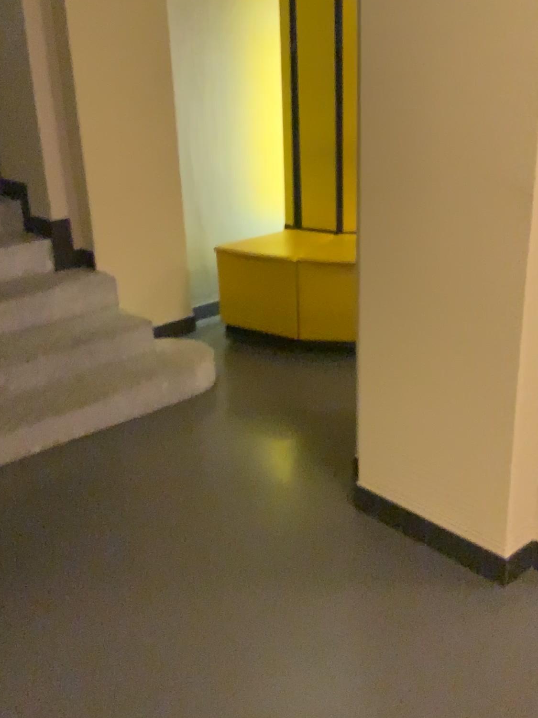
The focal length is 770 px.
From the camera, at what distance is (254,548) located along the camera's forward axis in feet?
7.77

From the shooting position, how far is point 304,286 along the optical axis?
150 inches

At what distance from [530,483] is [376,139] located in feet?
3.34

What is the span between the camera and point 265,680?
6.10ft

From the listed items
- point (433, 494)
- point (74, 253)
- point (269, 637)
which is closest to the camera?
point (269, 637)

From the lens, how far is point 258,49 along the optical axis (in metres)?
4.22

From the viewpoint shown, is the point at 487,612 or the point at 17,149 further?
the point at 17,149

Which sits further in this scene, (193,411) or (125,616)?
(193,411)

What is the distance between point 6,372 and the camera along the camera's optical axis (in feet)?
10.5

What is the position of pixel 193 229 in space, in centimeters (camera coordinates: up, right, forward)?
(73, -42, 429)

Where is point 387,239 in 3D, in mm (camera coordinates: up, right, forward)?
(334, 330, 2138)

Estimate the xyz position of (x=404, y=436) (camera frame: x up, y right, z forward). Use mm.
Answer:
(-232, 406, 2289)

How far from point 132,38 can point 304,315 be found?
1570 mm

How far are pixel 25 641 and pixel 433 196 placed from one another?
1.58 metres

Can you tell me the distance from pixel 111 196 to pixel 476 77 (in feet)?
7.87

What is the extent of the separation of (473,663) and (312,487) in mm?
928

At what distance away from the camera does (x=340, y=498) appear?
2609mm

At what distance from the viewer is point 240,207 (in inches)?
179

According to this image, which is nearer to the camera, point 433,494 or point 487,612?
point 487,612

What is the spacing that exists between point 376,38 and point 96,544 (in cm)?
170

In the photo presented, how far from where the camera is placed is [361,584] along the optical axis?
2.18 meters

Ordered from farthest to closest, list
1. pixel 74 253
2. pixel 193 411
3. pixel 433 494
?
1. pixel 74 253
2. pixel 193 411
3. pixel 433 494

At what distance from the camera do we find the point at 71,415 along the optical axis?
122 inches
